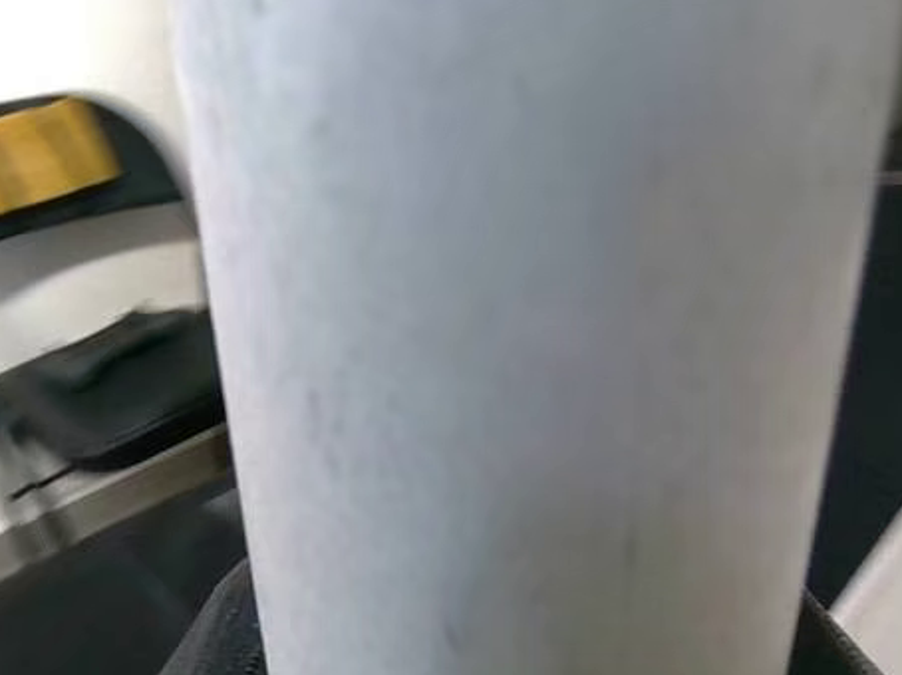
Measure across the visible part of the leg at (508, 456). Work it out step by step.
Real size ≈ 4.4 cm
Edge pixels: (235, 456), (825, 456)
Size in pixels = 825 - 235 = 590 px
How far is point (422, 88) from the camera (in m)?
0.047
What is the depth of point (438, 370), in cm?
5.2
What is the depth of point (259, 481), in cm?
5.7
